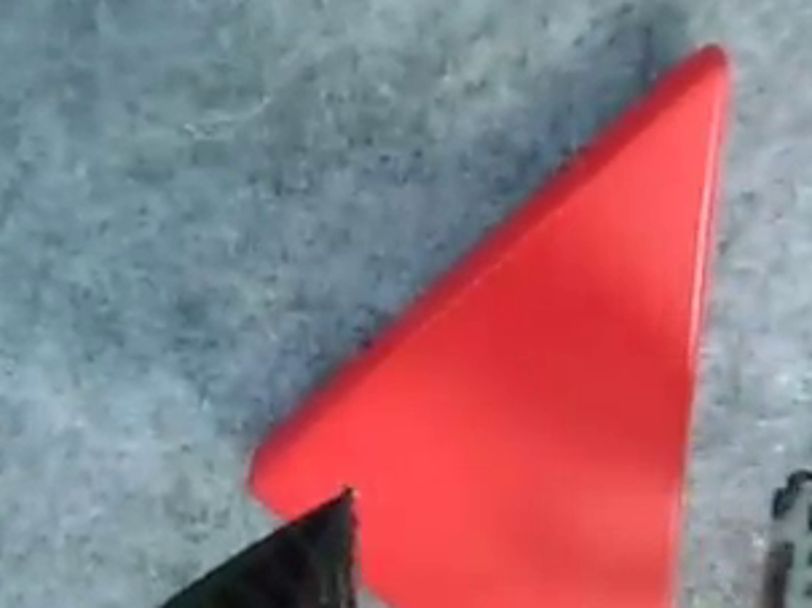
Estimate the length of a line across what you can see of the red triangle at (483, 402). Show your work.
True size: about 3.9 cm
Edges: (326, 386), (688, 425)
Size in the image = sqrt((688 - 326)^2 + (425 - 386)^2) = 364 px
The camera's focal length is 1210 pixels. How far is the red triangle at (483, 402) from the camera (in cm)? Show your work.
Distance from the camera = focal length * true size / size in the image = 1210 * 3.9 / 364 = 13.0 cm
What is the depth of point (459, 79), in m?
0.120
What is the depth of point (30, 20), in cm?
11.9
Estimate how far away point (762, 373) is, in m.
0.133
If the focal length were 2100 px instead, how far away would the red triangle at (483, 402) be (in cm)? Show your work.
Distance from the camera = focal length * true size / size in the image = 2100 * 3.9 / 364 = 22.5 cm
